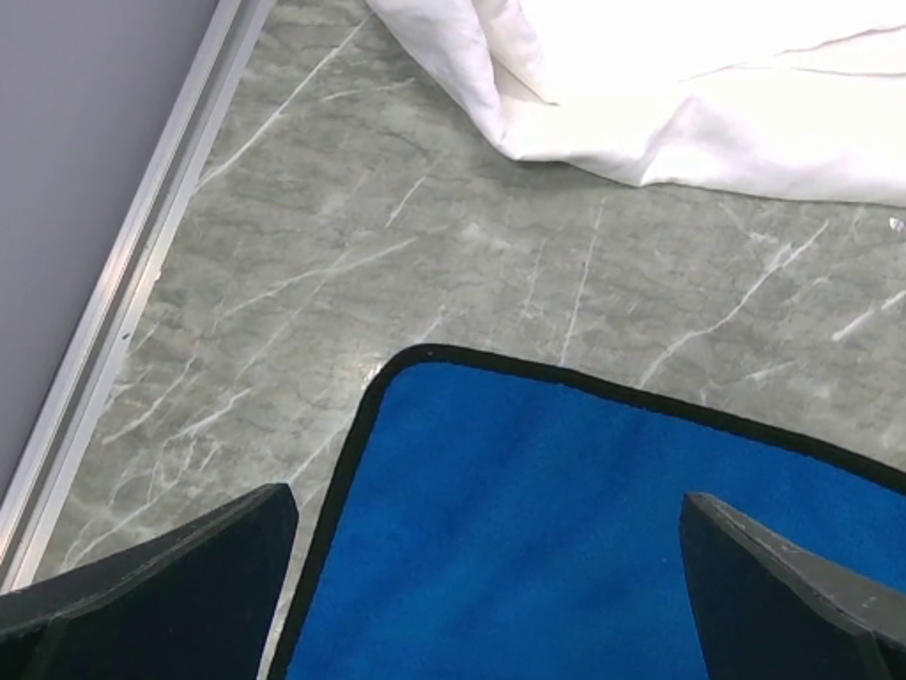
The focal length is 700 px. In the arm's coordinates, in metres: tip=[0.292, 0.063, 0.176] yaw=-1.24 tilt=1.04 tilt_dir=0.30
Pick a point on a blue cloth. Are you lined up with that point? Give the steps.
Blue cloth: pixel (498, 679)
Spot straight below the gripper: (484, 519)
Error right in the picture ~ 0.006 m
Error up in the picture ~ -0.068 m
Picture right, in the arm's axes = (cos(yaw), sin(yaw)) = (cos(-1.24), sin(-1.24)) = (0.325, -0.946)
Picture up, in the arm's axes = (-sin(yaw), cos(yaw)) = (0.946, 0.325)
Move = error right * picture right + error up * picture up = 0.006 * (0.325, -0.946) + (-0.068) * (0.946, 0.325) = (-0.062, -0.028) m
Target = tip + move = (0.292, 0.063) + (-0.062, -0.028) = (0.230, 0.035) m
Length of the move = sqrt((-0.062)**2 + (-0.028)**2) = 0.068 m
Lined up (within 0.02 m)? 0.068 >= 0.02, so no
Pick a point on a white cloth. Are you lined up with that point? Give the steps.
White cloth: pixel (820, 98)
Spot straight below the gripper: (484, 519)
Error right in the picture ~ 0.154 m
Error up in the picture ~ 0.197 m
Picture right, in the arm's axes = (cos(yaw), sin(yaw)) = (cos(-1.24), sin(-1.24)) = (0.325, -0.946)
Picture up, in the arm's axes = (-sin(yaw), cos(yaw)) = (0.946, 0.325)
Move = error right * picture right + error up * picture up = 0.154 * (0.325, -0.946) + 0.197 * (0.946, 0.325) = (0.236, -0.082) m
Target = tip + move = (0.292, 0.063) + (0.236, -0.082) = (0.528, -0.019) m
Length of the move = sqrt(0.236**2 + (-0.082)**2) = 0.250 m
Lined up (within 0.02 m)? 0.250 >= 0.02, so no
